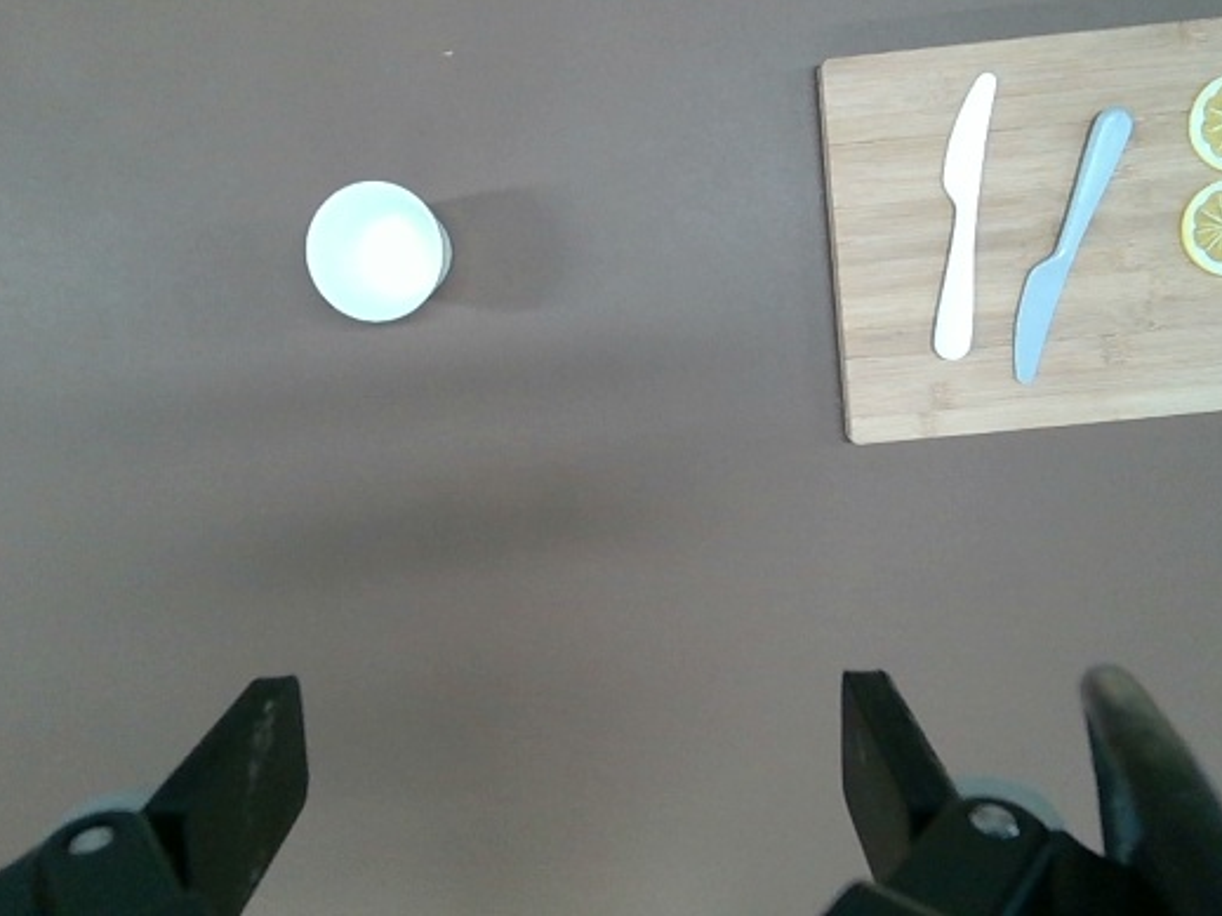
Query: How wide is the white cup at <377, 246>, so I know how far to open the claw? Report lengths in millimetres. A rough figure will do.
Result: 77 millimetres
